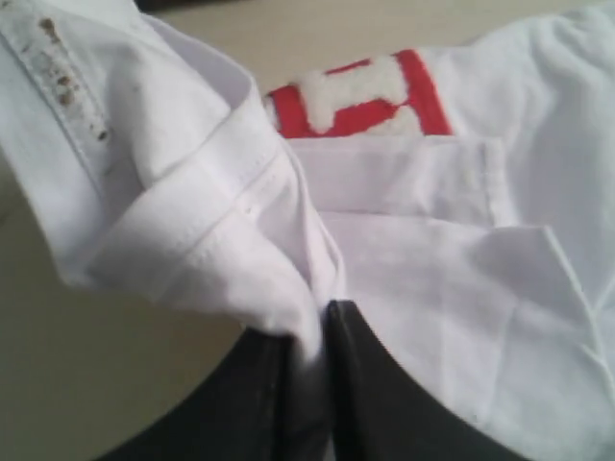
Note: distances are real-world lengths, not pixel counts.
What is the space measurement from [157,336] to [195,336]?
0.017m

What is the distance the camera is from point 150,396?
196 millimetres

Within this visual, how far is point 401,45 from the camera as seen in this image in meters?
0.258

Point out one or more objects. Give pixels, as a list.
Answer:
- letters (356,90)

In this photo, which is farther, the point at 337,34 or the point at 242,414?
the point at 337,34

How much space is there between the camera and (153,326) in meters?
0.207

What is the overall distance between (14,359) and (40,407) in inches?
0.94

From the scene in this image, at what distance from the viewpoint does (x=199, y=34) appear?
0.264 metres

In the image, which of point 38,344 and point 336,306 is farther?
point 38,344

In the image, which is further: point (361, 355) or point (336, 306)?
point (336, 306)

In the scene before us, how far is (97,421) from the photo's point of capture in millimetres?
193

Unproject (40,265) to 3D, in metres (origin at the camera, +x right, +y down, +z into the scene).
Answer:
(-0.120, 0.026, 0.217)

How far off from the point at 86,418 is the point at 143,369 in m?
0.028

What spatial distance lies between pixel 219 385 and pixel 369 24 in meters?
0.232

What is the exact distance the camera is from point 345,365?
0.286ft

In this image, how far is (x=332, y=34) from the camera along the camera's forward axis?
0.261m

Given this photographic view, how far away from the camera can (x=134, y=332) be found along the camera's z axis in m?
0.206

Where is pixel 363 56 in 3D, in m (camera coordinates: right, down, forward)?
(0.031, -0.082, 0.256)
